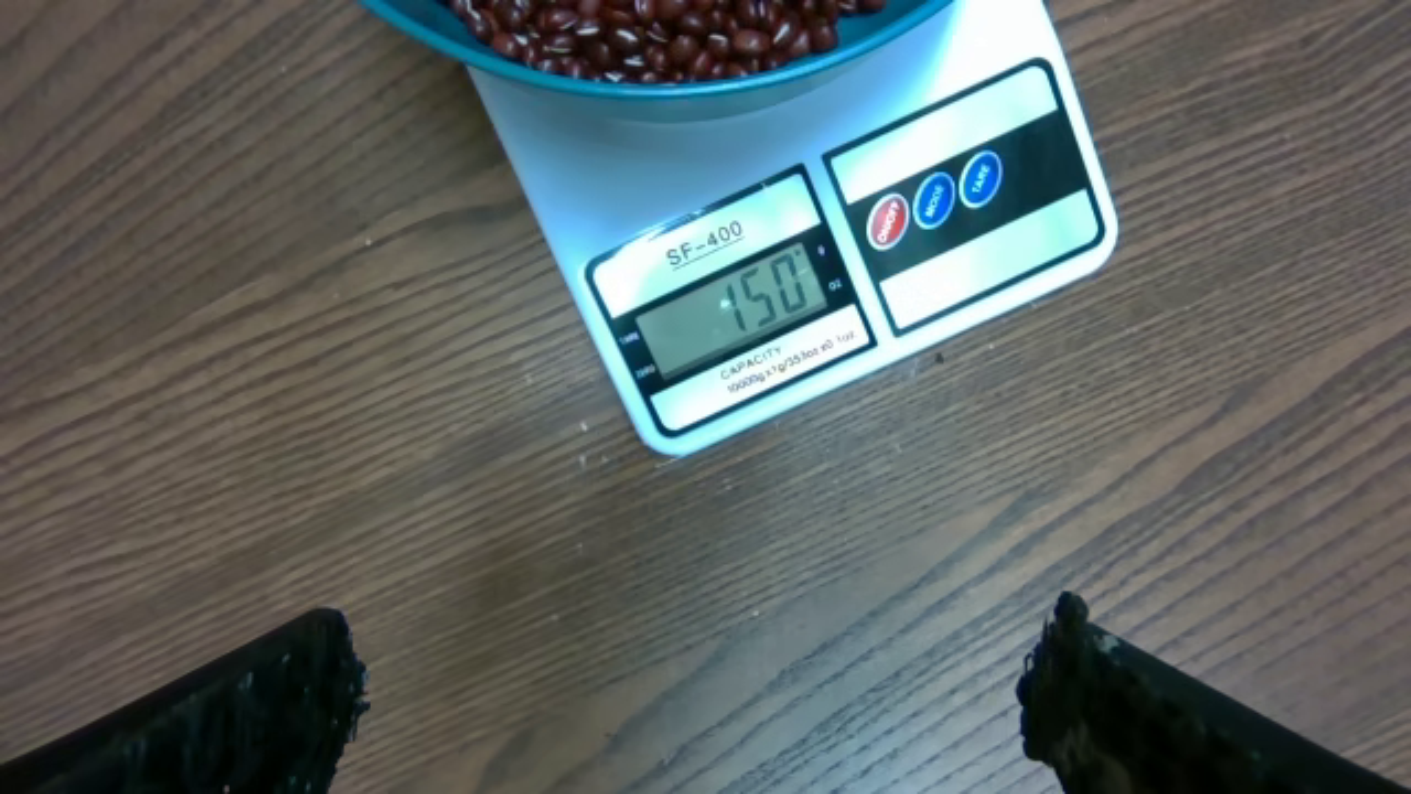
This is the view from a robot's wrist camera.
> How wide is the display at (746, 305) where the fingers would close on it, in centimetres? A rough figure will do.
Just about 2 cm.
